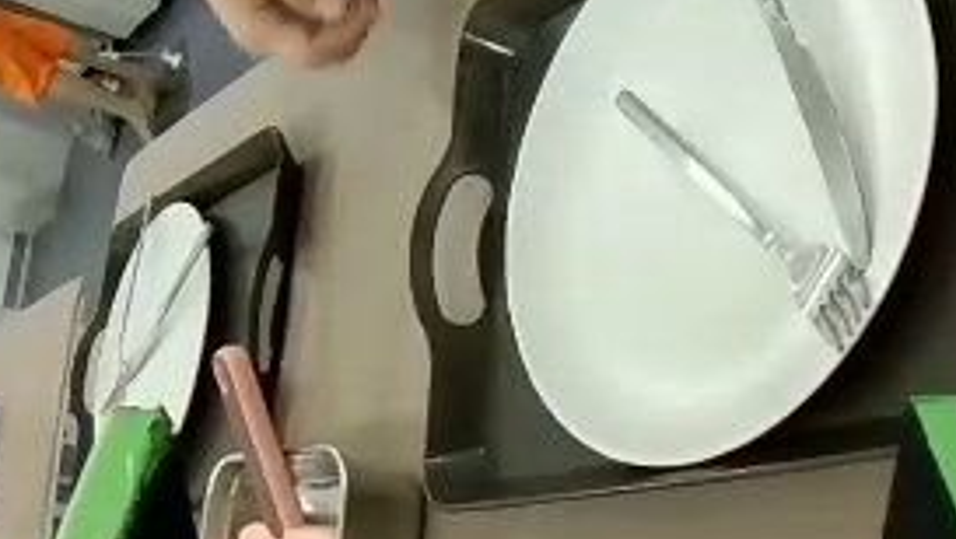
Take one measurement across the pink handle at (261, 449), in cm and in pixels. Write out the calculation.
True span: about 10.6 cm
Edge pixels: (228, 349), (288, 529)
Apparent span = sqrt((288 - 228)^2 + (529 - 349)^2) = 190 px
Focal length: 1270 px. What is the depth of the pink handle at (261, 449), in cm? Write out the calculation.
Depth = focal length * true span / apparent span = 1270 * 10.6 / 190 = 70.9 cm
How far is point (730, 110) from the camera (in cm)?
56.0
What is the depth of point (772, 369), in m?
0.487
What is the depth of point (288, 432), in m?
0.808
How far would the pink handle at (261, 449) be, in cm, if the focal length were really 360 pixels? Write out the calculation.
Depth = focal length * true span / apparent span = 360 * 10.6 / 190 = 20.1 cm
